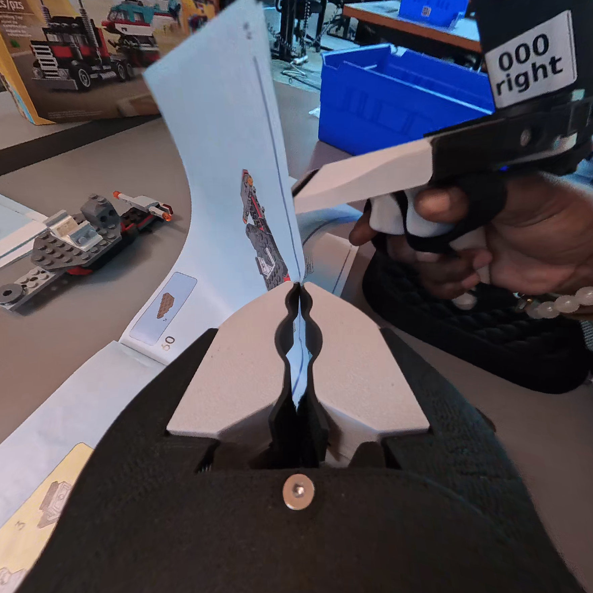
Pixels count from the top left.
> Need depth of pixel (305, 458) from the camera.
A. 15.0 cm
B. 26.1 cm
A
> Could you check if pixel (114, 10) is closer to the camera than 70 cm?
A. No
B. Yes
B
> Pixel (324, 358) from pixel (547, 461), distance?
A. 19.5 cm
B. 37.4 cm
A
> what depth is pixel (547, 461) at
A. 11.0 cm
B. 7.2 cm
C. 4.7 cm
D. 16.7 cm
D
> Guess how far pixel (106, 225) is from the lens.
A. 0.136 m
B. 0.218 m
B
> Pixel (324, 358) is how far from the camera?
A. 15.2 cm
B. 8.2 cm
B
